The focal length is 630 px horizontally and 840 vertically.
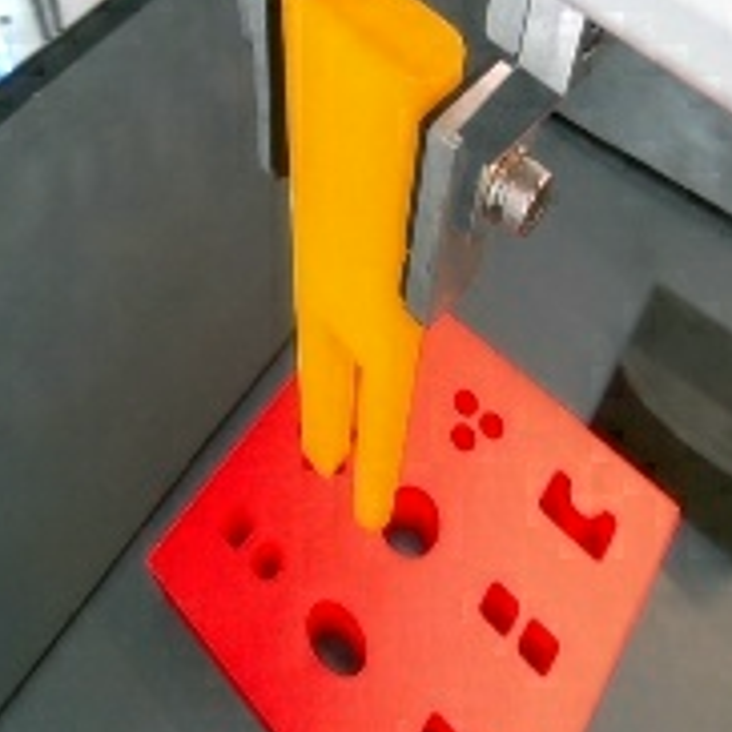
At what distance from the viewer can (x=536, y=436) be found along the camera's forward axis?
414 mm

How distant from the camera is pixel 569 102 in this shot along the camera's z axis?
607 millimetres

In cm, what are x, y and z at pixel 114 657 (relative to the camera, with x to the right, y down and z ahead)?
(-16.0, 13.9, 39.4)

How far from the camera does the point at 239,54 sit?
458 mm

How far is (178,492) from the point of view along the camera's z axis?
0.44 metres

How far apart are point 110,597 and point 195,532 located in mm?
82

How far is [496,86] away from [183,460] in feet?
1.24

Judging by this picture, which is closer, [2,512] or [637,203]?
[2,512]

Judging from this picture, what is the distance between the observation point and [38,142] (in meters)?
0.38

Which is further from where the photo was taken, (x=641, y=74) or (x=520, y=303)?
(x=641, y=74)

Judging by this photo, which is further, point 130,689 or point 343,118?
point 130,689

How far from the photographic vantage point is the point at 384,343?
0.17m

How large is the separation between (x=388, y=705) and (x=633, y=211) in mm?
403

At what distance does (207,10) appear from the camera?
44.2 centimetres

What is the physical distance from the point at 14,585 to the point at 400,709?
9.46 inches

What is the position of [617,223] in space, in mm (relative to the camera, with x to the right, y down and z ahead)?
(221, -95, 566)

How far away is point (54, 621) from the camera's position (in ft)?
1.28

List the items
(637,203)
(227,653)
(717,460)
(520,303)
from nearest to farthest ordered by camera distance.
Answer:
(227,653) → (717,460) → (520,303) → (637,203)

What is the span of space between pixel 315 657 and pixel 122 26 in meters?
0.33

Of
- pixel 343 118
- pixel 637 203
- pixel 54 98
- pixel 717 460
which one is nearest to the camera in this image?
pixel 343 118

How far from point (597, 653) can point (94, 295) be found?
0.34m

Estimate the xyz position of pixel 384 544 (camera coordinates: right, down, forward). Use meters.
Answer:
(0.010, 0.080, 0.380)

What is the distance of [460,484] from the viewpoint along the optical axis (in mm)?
398
